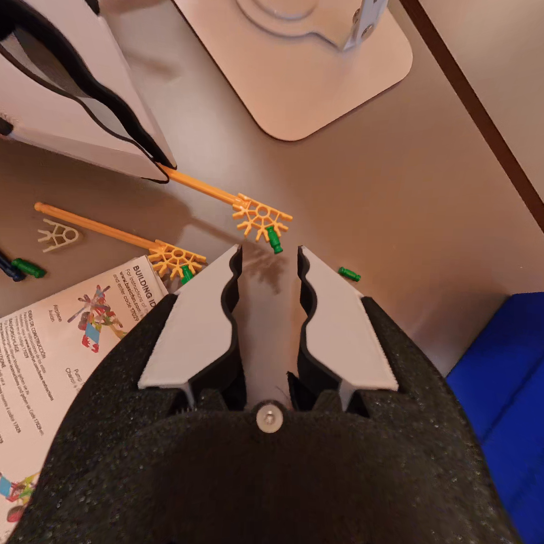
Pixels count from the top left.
Operator: What depth does the camera see the surface at column 224, row 84 at?
1) 6.1 cm
2) 18.4 cm
3) 10.6 cm
Robot: 2) 18.4 cm
Operator: What depth does the camera see the surface at column 16, row 217 at?
1) 15.4 cm
2) 10.6 cm
Robot: 1) 15.4 cm
Operator: What depth does the camera see the surface at column 341, row 268 at?
1) 18.3 cm
2) 31.2 cm
Robot: 1) 18.3 cm
Operator: What depth does the camera see the surface at column 123, row 156 at?
1) 23.4 cm
2) 5.7 cm
3) 11.5 cm
Robot: 3) 11.5 cm
Operator: What depth does the camera see the surface at column 378, row 271 at?
1) 19.3 cm
2) 67.1 cm
3) 36.0 cm
Robot: 1) 19.3 cm
Operator: What depth does the camera see the surface at column 299, row 478 at?
1) 7.6 cm
2) 4.3 cm
3) 13.4 cm
4) 2.4 cm
Robot: 2) 4.3 cm
Operator: What distance separates the surface at column 341, row 268 from the surface at column 347, row 383?
1) 12.9 cm
2) 21.2 cm
Robot: 1) 12.9 cm
Operator: Give me the direct distance from the surface at column 123, row 156 to the surface at column 378, row 271.
1) 19.2 cm
2) 37.3 cm
3) 72.4 cm
Robot: 1) 19.2 cm
